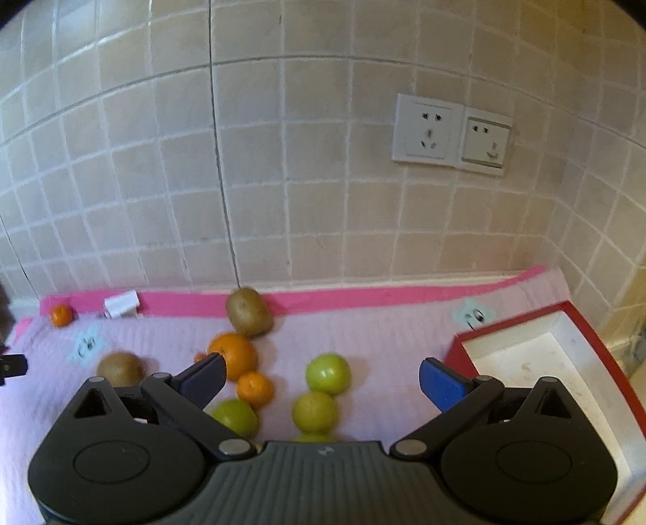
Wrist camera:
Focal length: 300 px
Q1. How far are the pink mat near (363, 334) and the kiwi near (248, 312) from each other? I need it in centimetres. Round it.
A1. 15

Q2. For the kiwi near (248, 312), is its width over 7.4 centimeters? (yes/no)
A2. No.

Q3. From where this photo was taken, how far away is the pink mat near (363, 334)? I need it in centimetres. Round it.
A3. 40

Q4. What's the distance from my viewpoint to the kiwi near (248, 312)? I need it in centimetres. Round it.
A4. 38

